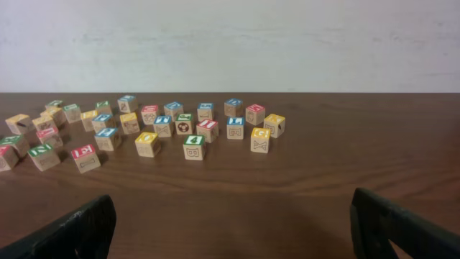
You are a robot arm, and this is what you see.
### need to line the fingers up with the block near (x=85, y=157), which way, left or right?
Hmm, left.

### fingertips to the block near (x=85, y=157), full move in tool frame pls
It's 22.1 centimetres to the left, 11.8 centimetres down and 23.2 centimetres forward.

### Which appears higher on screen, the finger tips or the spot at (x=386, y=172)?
The spot at (x=386, y=172) is higher in the frame.

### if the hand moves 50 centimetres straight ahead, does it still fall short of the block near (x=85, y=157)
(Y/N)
N

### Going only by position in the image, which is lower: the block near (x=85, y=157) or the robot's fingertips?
The robot's fingertips are lower in the image.

